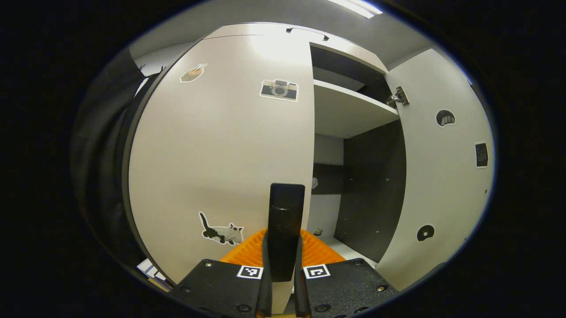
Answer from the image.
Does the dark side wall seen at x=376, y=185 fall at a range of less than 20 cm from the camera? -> Nope.
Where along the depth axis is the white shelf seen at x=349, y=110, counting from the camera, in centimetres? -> About 27.6 cm.
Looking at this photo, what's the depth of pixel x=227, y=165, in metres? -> About 0.145 m.
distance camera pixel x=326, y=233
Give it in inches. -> About 19.5 in.
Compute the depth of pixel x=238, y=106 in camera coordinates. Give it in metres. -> About 0.153 m.
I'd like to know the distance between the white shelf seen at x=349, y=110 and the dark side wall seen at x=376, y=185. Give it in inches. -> About 9.9 in.
